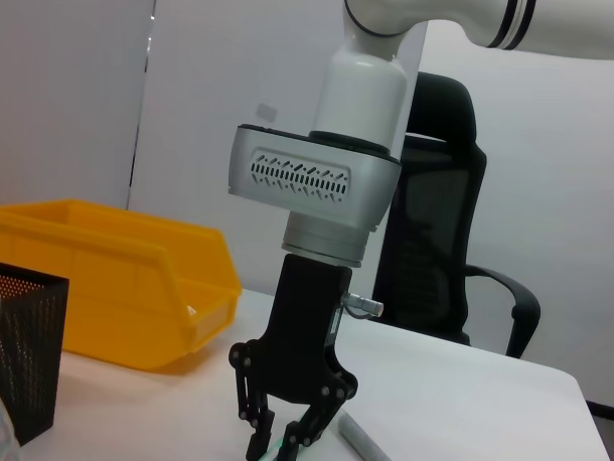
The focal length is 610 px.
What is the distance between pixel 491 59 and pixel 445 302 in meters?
1.13

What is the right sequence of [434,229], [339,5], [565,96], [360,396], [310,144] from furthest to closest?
[565,96]
[434,229]
[339,5]
[360,396]
[310,144]

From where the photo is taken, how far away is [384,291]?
1.95 meters

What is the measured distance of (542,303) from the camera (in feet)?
8.50

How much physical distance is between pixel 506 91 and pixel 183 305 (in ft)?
7.40

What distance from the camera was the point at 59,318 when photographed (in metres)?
0.42

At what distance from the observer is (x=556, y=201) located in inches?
99.17

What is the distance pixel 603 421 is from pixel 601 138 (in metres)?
1.26

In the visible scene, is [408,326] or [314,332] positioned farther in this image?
[408,326]

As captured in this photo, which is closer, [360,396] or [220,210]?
[360,396]

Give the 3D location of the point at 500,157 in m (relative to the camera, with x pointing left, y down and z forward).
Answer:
(-0.795, -0.300, 2.538)

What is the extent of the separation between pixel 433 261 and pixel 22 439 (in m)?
1.60

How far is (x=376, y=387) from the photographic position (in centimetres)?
62.4

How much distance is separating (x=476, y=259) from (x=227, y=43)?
1.96 meters

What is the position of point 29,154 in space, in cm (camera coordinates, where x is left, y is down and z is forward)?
(31.0, -8.5, 68.7)

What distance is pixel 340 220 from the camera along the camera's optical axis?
1.299ft

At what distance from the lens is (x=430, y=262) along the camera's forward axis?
75.04 inches

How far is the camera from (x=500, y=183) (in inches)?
100.53

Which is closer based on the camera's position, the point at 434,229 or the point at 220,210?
the point at 220,210

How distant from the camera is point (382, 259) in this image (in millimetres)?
1947

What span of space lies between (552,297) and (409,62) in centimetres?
200.0

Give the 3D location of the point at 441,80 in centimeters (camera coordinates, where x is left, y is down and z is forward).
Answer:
(-41.2, -46.3, 189.3)

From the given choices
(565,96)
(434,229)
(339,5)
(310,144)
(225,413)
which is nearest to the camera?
(310,144)
